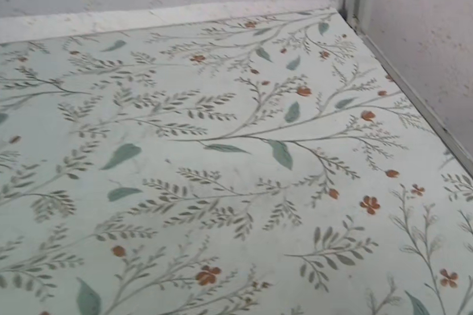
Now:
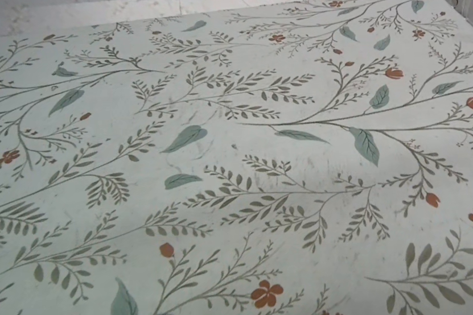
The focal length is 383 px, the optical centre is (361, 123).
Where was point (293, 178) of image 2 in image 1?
[222, 185]
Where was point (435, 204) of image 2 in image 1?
[335, 196]
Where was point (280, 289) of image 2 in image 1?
[218, 270]
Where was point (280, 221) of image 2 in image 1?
[214, 220]
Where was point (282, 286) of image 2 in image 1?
[220, 268]
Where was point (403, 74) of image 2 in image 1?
[311, 92]
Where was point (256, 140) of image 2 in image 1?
[187, 154]
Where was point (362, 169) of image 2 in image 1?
[279, 174]
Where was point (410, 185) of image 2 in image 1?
[316, 183]
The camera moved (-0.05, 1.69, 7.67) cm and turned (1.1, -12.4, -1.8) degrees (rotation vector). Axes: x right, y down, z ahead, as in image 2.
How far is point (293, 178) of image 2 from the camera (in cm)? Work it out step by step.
Same point in image 1: (222, 185)
Lens distortion: small
Without the rotation = (222, 185) rotated by (-1.1, 12.4, 1.8) degrees = (308, 186)
Parallax in x = 308 - 293 = 15 px
Pixels from centre = 308 - 361 = -53 px
Depth = (focal length * move right - pixels from centre * move ahead) / parallax = (383 * (-0.05) - (-53) * 7.67) / 15 = (-19.15 - (-406.51)) / 15 = 387.36 / 15 = 25.8 cm
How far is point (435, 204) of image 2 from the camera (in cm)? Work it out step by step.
Same point in image 1: (335, 196)
Lens distortion: small, but non-square pixels can throw off triangulation
Depth: about 23.7 cm
